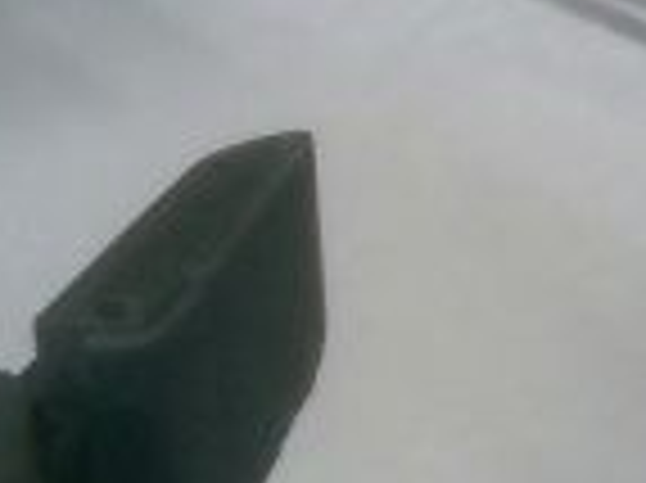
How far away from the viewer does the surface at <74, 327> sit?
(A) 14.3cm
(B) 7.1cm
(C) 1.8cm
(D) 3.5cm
(B) 7.1cm
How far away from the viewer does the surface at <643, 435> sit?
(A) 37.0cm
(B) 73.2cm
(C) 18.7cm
(C) 18.7cm
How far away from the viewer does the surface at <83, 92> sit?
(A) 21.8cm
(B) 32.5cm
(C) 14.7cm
(B) 32.5cm
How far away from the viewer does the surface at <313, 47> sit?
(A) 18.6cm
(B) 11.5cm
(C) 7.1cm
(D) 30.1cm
(D) 30.1cm
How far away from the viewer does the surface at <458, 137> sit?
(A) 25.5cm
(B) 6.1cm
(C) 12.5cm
(A) 25.5cm
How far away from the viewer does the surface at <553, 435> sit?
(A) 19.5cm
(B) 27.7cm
(A) 19.5cm
